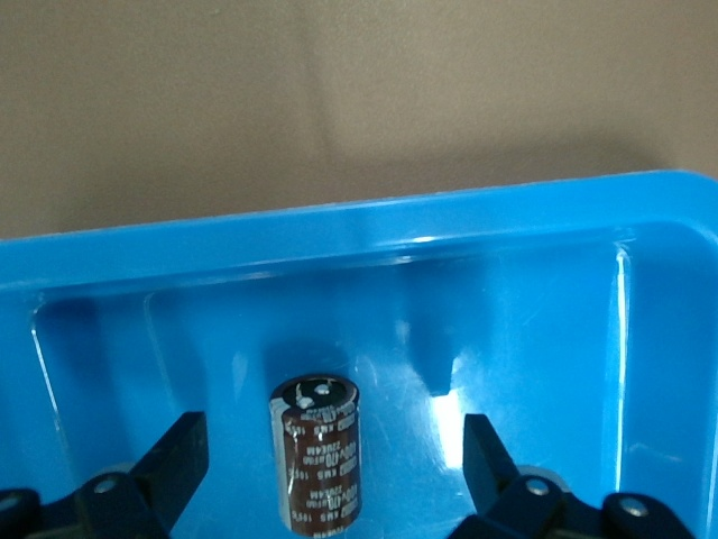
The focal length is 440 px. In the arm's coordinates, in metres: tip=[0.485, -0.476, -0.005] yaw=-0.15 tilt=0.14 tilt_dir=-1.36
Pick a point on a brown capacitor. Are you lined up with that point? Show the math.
Brown capacitor: pixel (319, 450)
Going straight down, the gripper lands at: (335, 438)
Gap right in the image: about -0.004 m
Gap up in the image: about 0.014 m, ignoring height (the point only appears below the landing spot because of the viewpoint)
Image right, in the arm's axes = (cos(yaw), sin(yaw)) = (cos(-0.15), sin(-0.15)) = (0.989, -0.149)
Image up, in the arm's axes = (-sin(yaw), cos(yaw)) = (0.149, 0.989)
Move = gap right * image right + gap up * image up = -0.004 * (0.989, -0.149) + 0.014 * (0.149, 0.989) = (-0.002, 0.014) m
Goal = tip + move = (0.485, -0.476) + (-0.002, 0.014) = (0.483, -0.462) m
Length of the move = sqrt((-0.002)^2 + 0.014^2) = 0.014 m
Lined up (within 0.02 m)? 0.014 < 0.02, so yes
